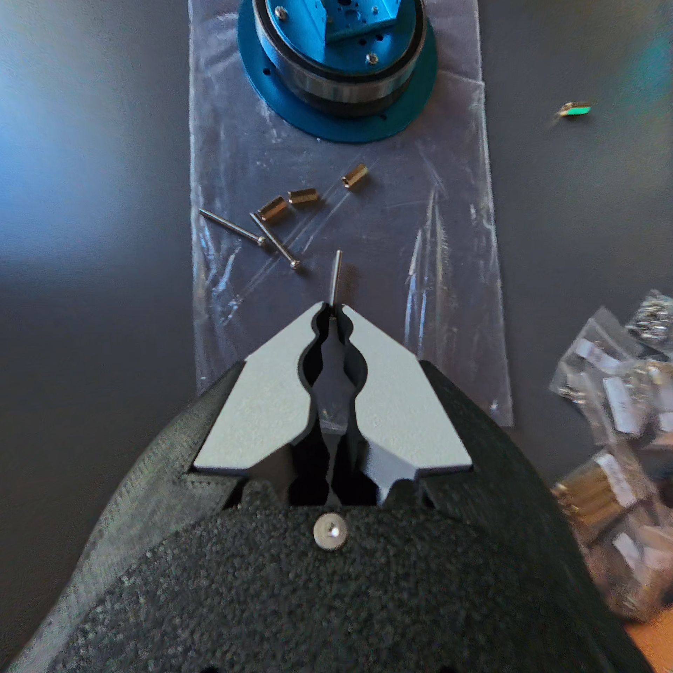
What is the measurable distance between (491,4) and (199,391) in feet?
1.002

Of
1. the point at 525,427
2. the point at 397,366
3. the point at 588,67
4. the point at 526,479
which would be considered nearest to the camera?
the point at 526,479

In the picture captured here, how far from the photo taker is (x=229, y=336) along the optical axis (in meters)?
0.146

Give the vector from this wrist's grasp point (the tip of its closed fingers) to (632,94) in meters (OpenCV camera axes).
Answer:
(0.208, -0.154, 0.045)

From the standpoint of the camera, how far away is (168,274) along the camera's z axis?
0.145 metres

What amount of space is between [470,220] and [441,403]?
5.49 inches

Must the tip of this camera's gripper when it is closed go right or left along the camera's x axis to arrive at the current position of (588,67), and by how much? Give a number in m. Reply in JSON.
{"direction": "right", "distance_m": 0.174}

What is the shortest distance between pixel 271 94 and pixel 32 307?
0.544 feet

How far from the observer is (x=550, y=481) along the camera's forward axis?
16.5cm

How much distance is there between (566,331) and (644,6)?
0.833ft

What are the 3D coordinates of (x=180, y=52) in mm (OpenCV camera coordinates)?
(-86, -157, 156)

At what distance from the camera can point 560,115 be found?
0.188m

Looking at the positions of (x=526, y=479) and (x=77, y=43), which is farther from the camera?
(x=77, y=43)

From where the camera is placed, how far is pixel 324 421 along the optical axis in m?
0.149

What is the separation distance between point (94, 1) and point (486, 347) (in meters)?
0.288

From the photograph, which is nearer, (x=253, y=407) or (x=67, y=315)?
(x=253, y=407)

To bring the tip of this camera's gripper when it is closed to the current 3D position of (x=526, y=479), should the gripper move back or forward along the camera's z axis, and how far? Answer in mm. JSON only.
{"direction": "back", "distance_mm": 91}

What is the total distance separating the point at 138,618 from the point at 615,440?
0.221m

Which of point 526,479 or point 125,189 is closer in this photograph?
point 526,479

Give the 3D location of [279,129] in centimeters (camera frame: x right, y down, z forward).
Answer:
(-3.2, -11.8, 16.1)

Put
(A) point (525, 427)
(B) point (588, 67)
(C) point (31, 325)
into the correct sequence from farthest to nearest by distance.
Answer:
(B) point (588, 67) → (A) point (525, 427) → (C) point (31, 325)

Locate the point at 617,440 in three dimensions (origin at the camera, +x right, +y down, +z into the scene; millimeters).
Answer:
(159, 59, 160)

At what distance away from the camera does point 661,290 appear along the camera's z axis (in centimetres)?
18.7

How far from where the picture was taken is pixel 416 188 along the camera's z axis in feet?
0.556

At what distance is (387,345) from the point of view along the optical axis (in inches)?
4.06

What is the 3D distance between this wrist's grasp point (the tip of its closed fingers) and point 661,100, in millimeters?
282

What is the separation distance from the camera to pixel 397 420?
0.245 feet
